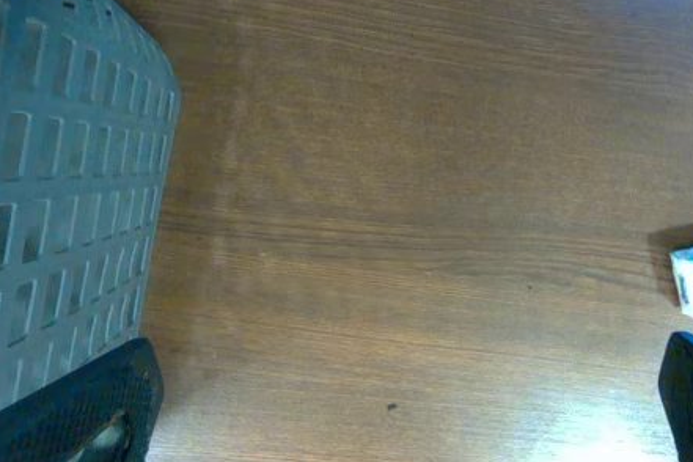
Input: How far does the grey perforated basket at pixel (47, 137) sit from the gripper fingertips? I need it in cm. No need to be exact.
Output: Roughly 21 cm
